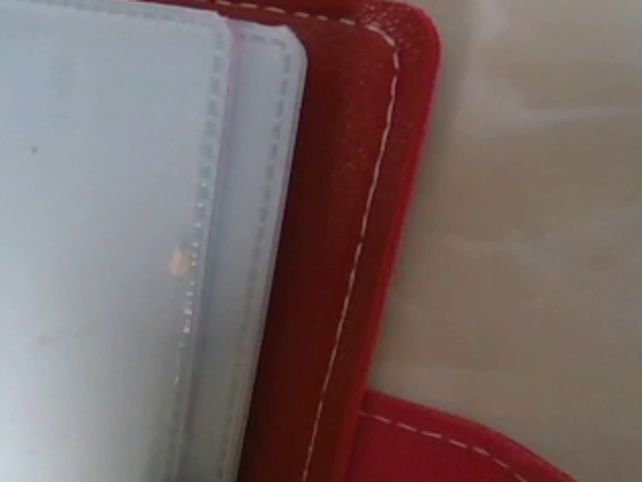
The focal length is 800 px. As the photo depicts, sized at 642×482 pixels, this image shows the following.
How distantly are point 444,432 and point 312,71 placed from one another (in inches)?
1.62

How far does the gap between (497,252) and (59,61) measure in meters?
0.051

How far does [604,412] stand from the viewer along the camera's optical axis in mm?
86

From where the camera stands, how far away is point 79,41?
84 mm

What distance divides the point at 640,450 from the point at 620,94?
0.036 metres

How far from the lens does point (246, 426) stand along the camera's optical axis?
0.091 m

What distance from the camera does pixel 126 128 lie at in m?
0.084

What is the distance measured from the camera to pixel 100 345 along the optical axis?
0.088m

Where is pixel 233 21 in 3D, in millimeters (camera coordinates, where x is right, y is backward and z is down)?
(-9, -81, -22)

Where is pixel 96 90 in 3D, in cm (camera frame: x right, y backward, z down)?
(-2.4, -8.4, -1.6)

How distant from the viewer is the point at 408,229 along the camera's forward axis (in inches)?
3.49

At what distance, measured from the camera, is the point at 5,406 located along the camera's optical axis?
0.092m

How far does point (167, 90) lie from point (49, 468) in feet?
0.156

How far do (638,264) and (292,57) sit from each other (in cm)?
4.0

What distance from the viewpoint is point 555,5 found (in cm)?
8.3

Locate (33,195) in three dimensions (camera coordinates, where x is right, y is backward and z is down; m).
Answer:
(-0.033, -0.087, -0.005)

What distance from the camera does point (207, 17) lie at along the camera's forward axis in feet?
0.264

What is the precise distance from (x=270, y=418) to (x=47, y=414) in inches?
1.04
